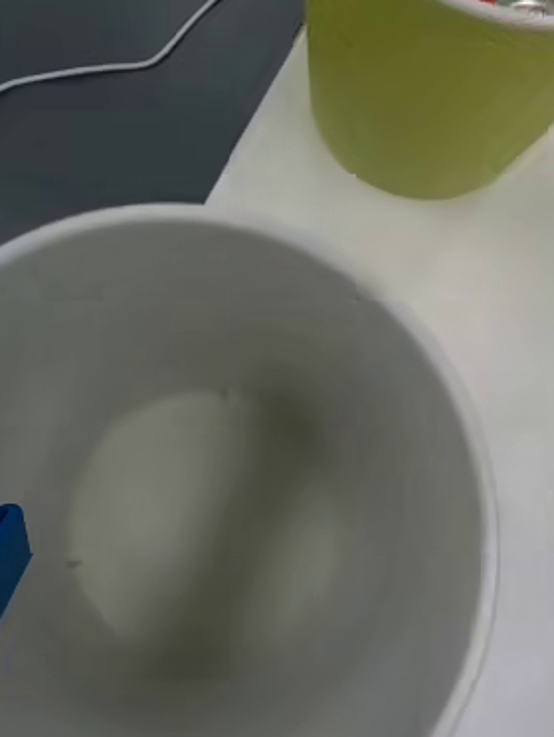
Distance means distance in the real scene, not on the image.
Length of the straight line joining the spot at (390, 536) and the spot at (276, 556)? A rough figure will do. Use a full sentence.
distance from the spot at (390, 536) to the spot at (276, 556) is roughly 10 cm
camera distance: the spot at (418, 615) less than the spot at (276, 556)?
Yes.
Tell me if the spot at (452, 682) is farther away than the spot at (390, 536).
No.
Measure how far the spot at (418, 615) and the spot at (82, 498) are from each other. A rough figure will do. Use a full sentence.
Going straight from the spot at (418, 615) to the spot at (82, 498) covers 22 cm.
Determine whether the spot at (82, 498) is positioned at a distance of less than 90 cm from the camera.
Yes.
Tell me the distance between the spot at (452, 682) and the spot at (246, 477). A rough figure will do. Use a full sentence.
Between the spot at (452, 682) and the spot at (246, 477), the distance is 23 cm.
